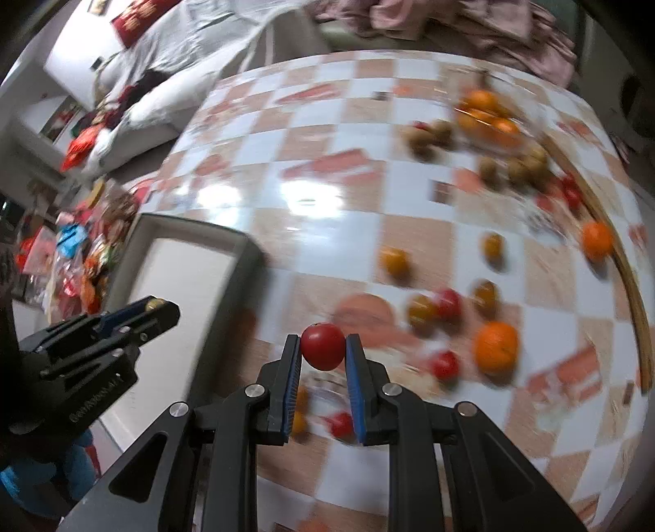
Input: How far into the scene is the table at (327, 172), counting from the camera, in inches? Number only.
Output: 9
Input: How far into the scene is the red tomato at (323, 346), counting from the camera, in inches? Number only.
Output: 4
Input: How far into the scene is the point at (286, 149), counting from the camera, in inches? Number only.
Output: 11
